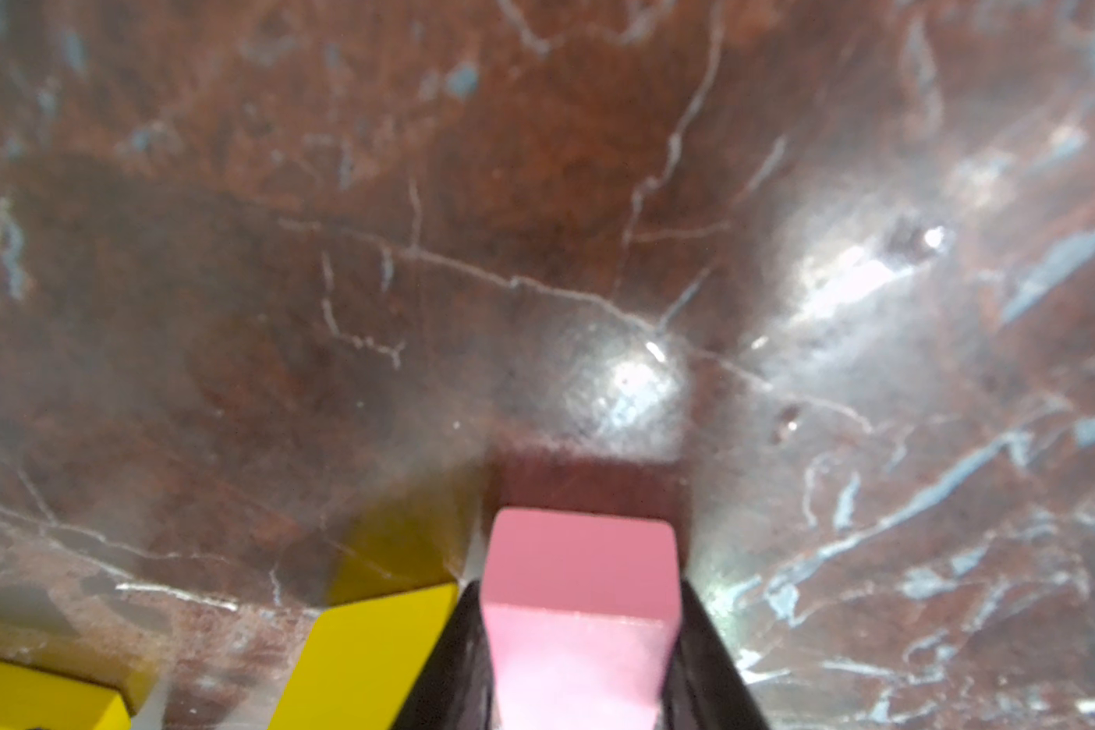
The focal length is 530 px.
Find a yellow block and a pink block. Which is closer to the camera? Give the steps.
Yellow block: at (370, 644), depth: about 10.2 cm
Pink block: at (583, 576), depth: about 7.8 cm
Compare the depths: 7.8 < 10.2
Closer to the camera: pink block
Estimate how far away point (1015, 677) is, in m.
0.10
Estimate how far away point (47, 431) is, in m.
0.09
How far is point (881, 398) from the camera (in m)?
0.07
